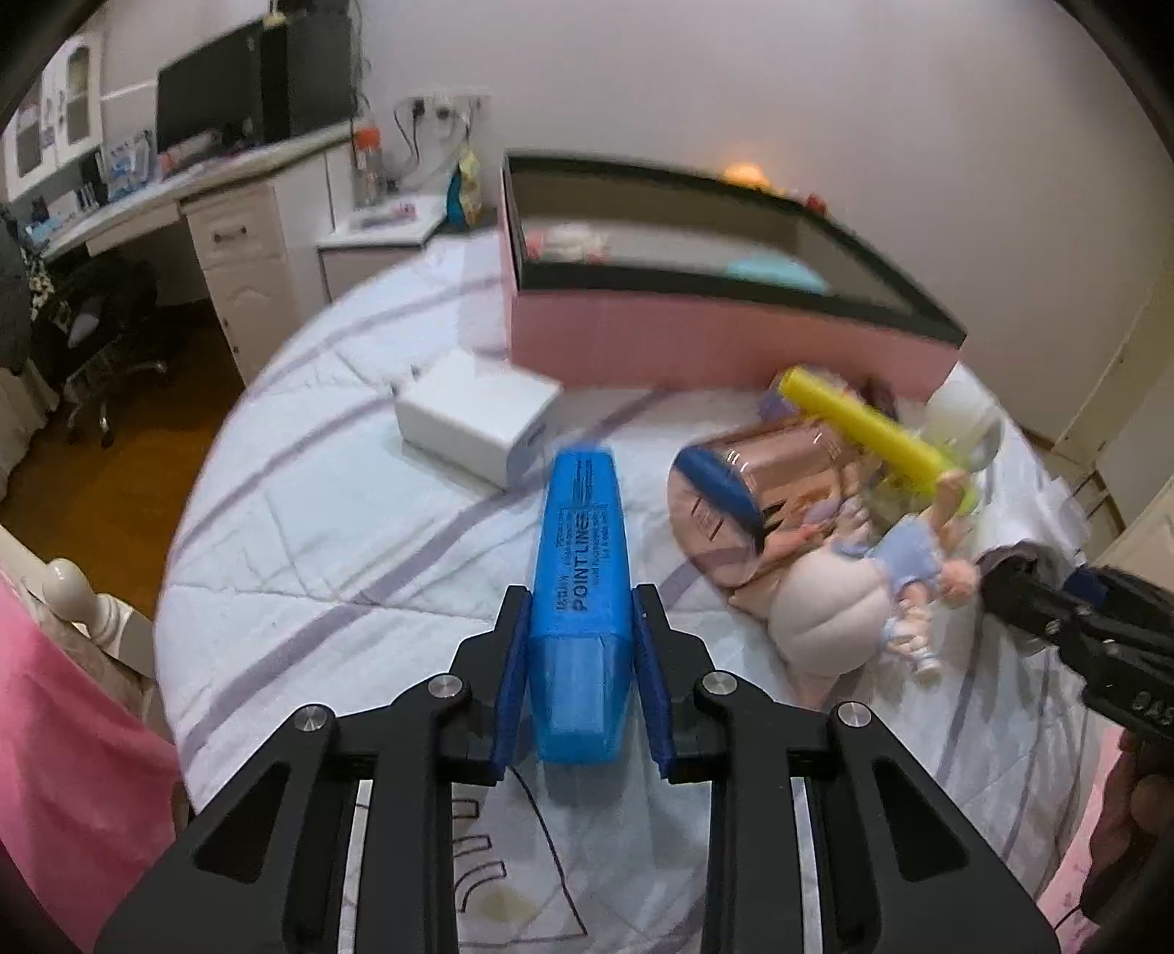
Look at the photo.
- Does the yellow highlighter located at (919, 461) fall inside the left half of the frame?
= no
- To move the yellow highlighter located at (919, 461) onto the spot of the white block located at (478, 412) by the shortest path, which way does it go in the image, right or left?
= left
- Pushing a blind up over this picture from the bottom, which disappears first: the white block located at (478, 412) or the blue highlighter located at (580, 614)?
= the blue highlighter
